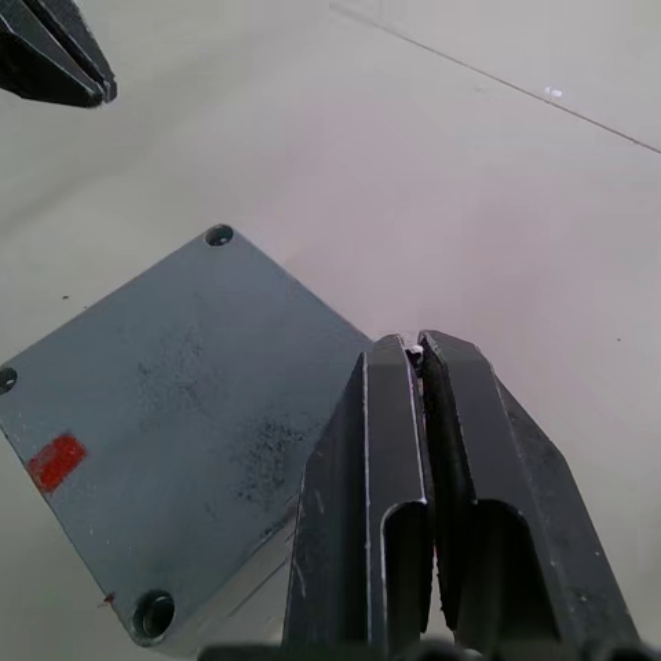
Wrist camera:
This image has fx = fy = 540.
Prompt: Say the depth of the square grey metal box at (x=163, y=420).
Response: 111 millimetres

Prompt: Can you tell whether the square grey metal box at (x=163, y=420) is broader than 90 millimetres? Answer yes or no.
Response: No

